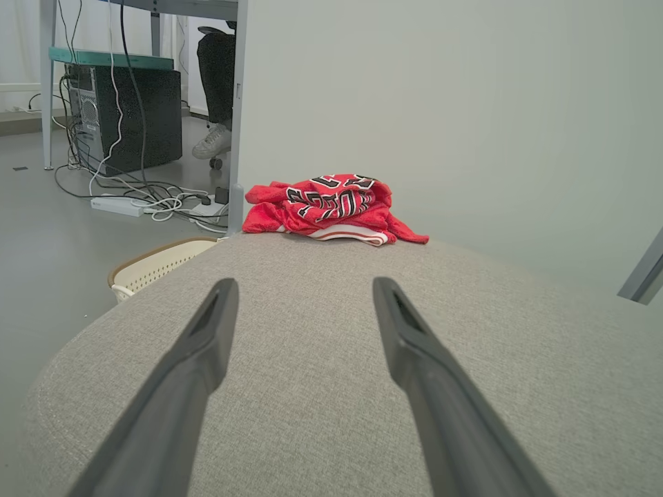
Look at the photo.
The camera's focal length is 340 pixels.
more distant: pixel (x=139, y=140) or pixel (x=470, y=79): pixel (x=139, y=140)
pixel (x=351, y=337) depth from viewpoint: 0.289m
straight-line distance pixel (x=351, y=337) to pixel (x=556, y=123): 0.616m
distance camera to pixel (x=525, y=197): 0.707m
